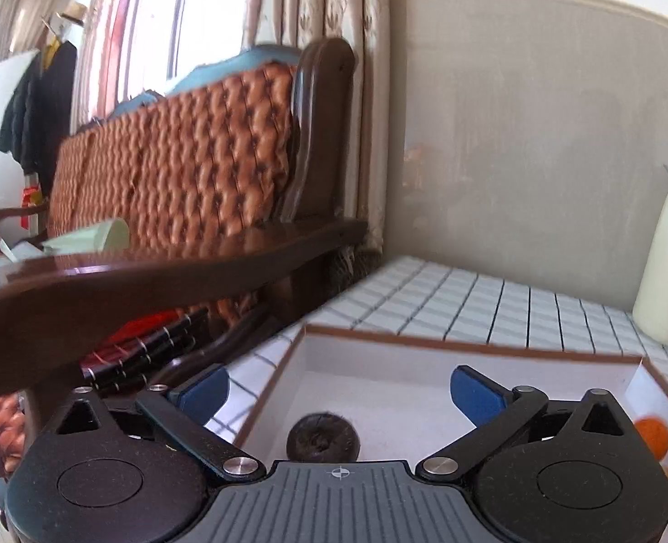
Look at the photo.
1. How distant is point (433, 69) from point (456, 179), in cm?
about 21.3 cm
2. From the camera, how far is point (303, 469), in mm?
about 59 mm
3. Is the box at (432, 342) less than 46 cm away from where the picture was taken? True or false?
true
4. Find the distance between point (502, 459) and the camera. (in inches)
about 2.2 in
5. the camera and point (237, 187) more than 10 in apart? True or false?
true
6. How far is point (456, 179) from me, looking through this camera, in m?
about 0.562 m
